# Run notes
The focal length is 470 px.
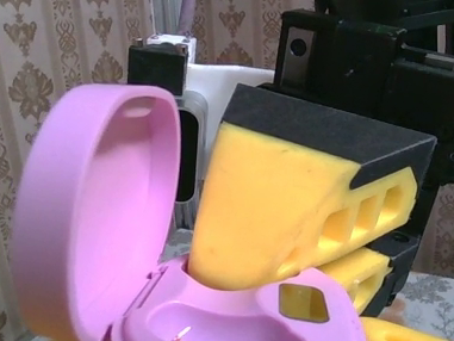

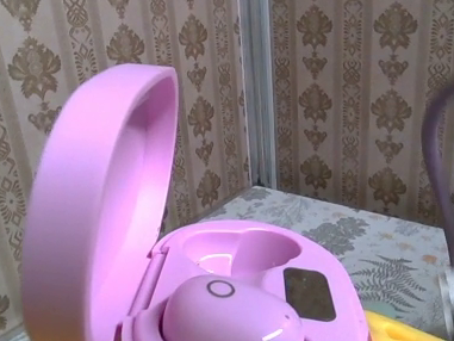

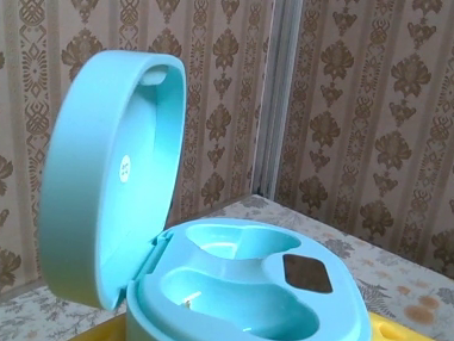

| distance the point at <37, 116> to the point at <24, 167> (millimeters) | 69 |
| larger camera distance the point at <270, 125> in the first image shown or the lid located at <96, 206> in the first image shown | point at <270, 125> in the first image shown |
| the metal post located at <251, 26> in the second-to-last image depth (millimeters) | 847 |
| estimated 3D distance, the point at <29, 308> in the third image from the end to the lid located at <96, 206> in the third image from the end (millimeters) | 20 |
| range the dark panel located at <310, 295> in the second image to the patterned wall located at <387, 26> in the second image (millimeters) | 722 |
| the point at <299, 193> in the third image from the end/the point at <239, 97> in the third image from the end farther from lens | point at <239, 97> in the third image from the end |
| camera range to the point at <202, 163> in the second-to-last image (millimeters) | 838 |
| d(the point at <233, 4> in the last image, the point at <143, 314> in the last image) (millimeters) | 792 |
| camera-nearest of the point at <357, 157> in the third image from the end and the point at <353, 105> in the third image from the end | point at <357, 157> in the third image from the end |
